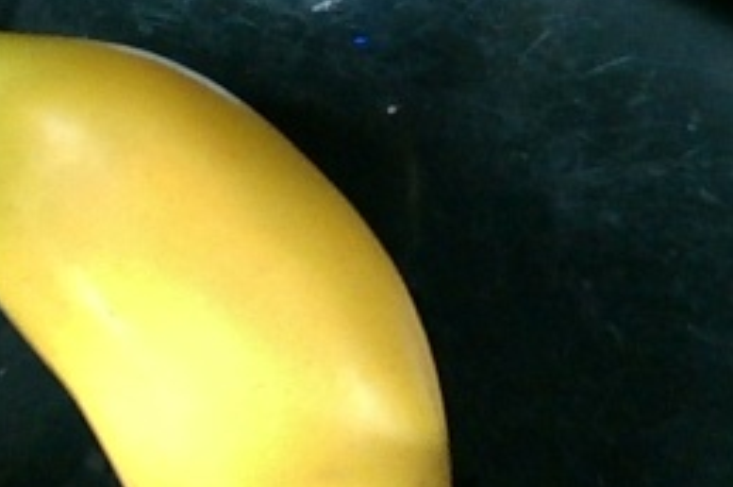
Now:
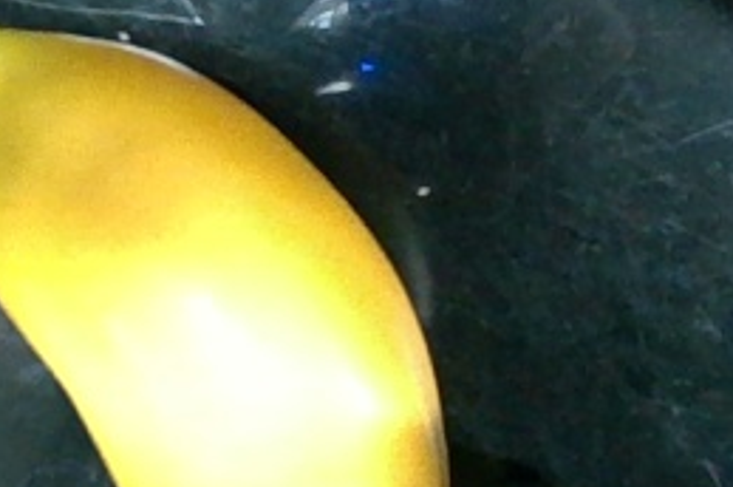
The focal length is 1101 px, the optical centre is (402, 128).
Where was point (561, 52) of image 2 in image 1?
[537, 35]
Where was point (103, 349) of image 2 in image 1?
moved
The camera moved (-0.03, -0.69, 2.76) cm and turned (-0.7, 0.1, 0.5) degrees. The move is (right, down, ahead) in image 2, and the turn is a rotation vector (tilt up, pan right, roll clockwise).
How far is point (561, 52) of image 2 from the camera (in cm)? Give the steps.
In image 1: (537, 35)
Lens distortion: small
Corrected for the turn = (537, 35) rotated by (0.7, -0.1, -0.5) degrees = (534, 20)
Disparity in y = 20 - 52 = -32 px
Pixels from centre = 20 - 128 = -108 px
Depth = (focal length · move down - pixels from centre · move ahead) / disparity = (1101 · (-0.69) - (-108) · 2.76) / (-32) = (-759.69 - (-298.08)) / (-32) = -461.61 / (-32) = 14.4 cm
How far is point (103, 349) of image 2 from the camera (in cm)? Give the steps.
In image 1: it moved, so can't triangulate
Estimated depth ≈ 11.6 cm
